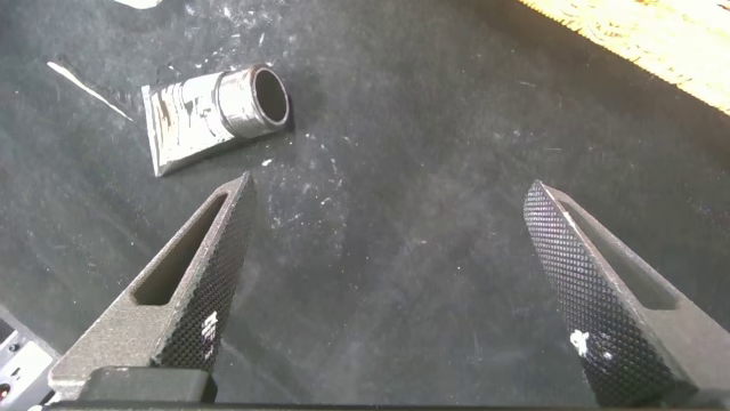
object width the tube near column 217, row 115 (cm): 5.0
